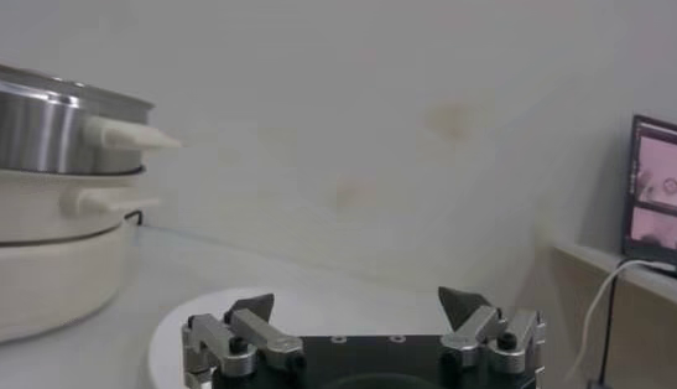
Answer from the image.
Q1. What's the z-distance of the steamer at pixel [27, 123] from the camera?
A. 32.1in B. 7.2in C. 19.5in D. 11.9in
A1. D

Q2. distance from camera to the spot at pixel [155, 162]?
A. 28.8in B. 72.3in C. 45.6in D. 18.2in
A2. A

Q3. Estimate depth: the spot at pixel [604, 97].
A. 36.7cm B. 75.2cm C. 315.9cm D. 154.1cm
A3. B

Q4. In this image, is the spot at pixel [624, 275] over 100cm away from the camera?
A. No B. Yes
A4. A

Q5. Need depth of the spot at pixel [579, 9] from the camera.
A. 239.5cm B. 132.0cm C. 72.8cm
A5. C

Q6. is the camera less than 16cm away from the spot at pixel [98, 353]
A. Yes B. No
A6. B

